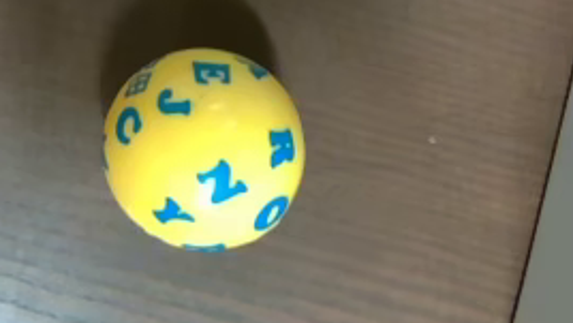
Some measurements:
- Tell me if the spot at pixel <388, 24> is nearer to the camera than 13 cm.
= No
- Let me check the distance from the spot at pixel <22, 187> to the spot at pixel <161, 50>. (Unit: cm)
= 7.3
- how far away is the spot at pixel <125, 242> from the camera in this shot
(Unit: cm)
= 25.5
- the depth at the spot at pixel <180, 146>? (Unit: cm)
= 19.9
